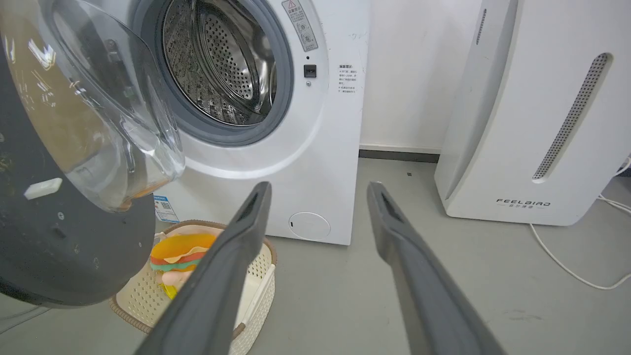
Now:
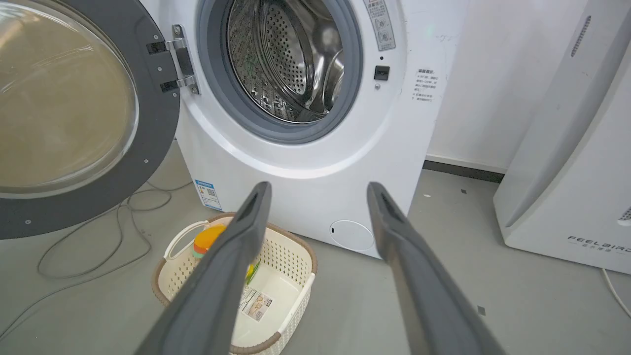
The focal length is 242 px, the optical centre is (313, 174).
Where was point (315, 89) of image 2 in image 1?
[262, 94]
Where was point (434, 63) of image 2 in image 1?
[351, 58]
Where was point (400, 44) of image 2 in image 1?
[321, 44]
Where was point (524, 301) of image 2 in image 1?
[467, 261]
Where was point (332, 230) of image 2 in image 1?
[291, 223]
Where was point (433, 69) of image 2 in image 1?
[351, 64]
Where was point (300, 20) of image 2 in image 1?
[238, 28]
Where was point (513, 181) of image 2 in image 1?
[447, 159]
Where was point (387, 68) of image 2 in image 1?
[314, 66]
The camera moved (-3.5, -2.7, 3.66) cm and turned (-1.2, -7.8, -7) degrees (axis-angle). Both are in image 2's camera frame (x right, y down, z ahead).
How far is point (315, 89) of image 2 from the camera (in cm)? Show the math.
Match in image 1: (262, 94)
Lens distortion: small
Corrected for the turn = (262, 94) rotated by (1.2, 7.8, 7) degrees = (306, 86)
Shift in x = 306 − 315 = -9 px, too small to triangulate
Depth by eye ≈ 84.5 cm
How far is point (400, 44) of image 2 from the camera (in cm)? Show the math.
Match in image 1: (321, 44)
Lens distortion: small
Corrected for the turn = (321, 44) rotated by (1.2, 7.8, 7) degrees = (371, 39)
Shift in x = 371 − 400 = -29 px
Pixels from centre = 371 − 313 = 58 px
Depth = (focal length × move right − pixels from centre × move ahead) / shift = (242 × (-3.5) − 58 × 3.66) / (-29) = (-847 − 212.28) / (-29) = -1059.28 / (-29) = 36.5 cm
